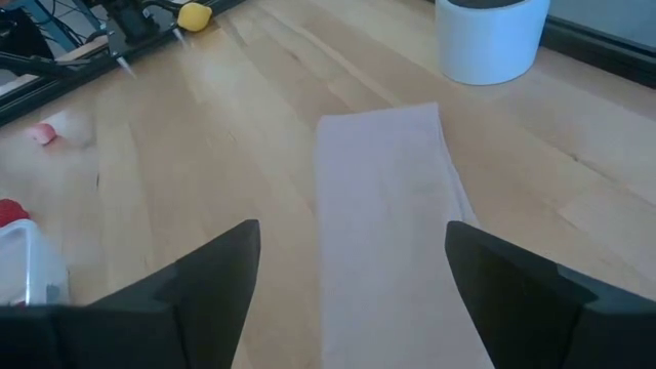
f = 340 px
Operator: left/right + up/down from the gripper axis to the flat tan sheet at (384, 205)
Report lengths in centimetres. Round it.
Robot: right by 3 / down by 5
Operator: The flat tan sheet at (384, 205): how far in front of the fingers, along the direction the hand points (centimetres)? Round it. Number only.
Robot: 14
